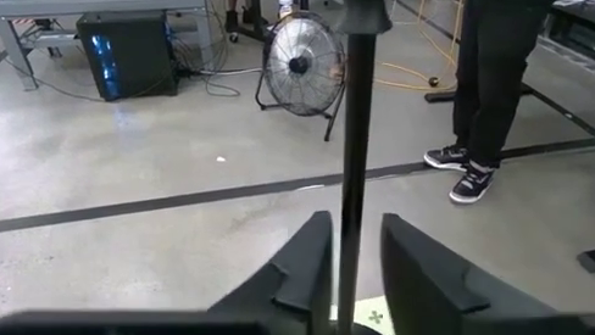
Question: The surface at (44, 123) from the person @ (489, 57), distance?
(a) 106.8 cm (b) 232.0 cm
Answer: b

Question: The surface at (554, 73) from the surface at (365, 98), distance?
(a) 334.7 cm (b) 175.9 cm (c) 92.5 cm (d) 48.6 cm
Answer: a

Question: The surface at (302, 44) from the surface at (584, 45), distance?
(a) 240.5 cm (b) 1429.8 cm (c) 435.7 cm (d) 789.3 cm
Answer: a

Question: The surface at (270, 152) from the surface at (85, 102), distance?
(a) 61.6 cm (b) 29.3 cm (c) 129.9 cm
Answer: c

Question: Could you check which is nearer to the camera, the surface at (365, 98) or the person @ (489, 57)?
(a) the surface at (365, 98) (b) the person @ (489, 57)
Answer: a

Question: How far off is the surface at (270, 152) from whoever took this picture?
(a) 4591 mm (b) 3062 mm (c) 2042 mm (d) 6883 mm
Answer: c

